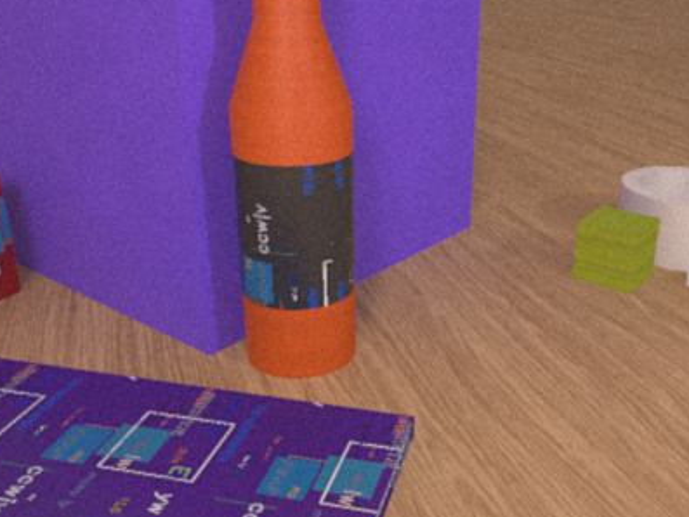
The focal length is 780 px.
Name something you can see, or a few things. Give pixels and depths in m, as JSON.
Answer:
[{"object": "bottle", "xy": [292, 157], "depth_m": 0.364}]

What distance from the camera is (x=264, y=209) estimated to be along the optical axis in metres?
0.377

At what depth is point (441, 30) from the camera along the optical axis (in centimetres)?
52.0

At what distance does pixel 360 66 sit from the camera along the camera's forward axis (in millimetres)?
468

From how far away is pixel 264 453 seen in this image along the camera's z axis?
33.6 cm

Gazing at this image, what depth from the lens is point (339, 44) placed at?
45.0 centimetres

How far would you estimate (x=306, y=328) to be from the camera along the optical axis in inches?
15.73

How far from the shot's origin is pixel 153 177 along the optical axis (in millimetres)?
419

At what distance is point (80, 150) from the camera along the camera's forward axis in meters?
0.459

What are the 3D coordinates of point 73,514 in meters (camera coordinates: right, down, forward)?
(-0.102, 0.097, 0.306)
